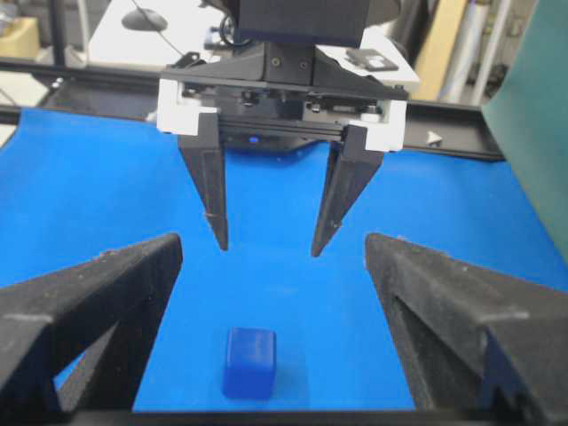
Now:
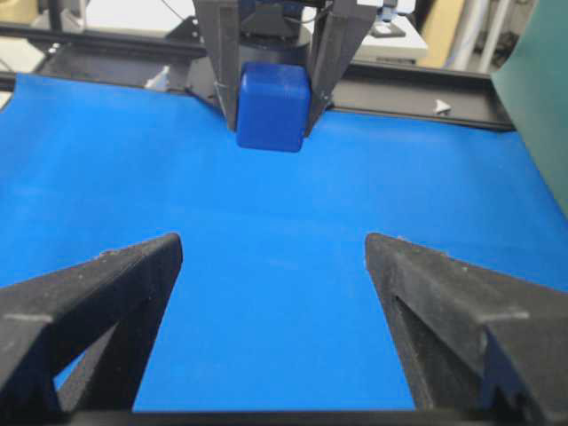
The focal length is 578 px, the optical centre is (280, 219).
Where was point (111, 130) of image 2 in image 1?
[112, 162]
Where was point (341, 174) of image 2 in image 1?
hidden
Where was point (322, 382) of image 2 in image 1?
[318, 406]
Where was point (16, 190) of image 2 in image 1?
[19, 220]
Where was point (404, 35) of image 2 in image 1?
[397, 68]
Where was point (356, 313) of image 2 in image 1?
[351, 339]
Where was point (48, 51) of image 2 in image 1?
[51, 85]
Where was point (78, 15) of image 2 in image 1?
[81, 50]
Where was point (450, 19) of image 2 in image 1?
[443, 52]
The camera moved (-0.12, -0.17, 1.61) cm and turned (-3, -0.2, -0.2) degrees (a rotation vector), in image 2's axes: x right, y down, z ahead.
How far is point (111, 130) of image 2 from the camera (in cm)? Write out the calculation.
In image 1: (112, 162)
Lens distortion: small
Without the rotation = (112, 162) rotated by (3, 0.2, 0.2) degrees = (113, 131)
Disparity in x = 113 - 111 = 2 px, too small to triangulate
Estimated depth ~ 68.5 cm
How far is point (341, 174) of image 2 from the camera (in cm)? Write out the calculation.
In image 1: hidden, so can't triangulate
Estimated depth ~ 68.3 cm
